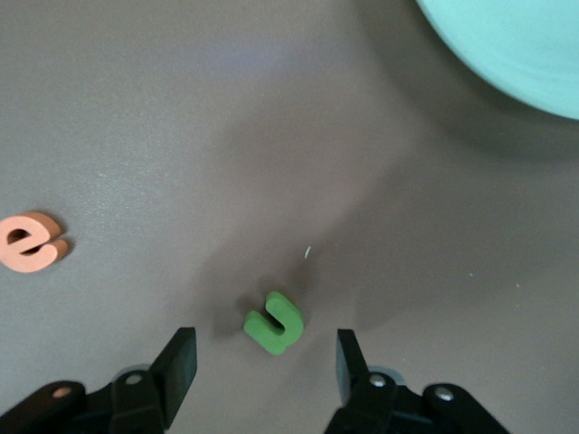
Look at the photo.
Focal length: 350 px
Prompt: Measure how far the surface at <20, 72> and the surface at <270, 155> are from each other. In centimetres, please.
Response: ~10.8 cm

Prompt: Can the camera see the green plate right now? (yes/no)
Response: yes

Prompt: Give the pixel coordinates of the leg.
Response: There isn't a leg in this view.

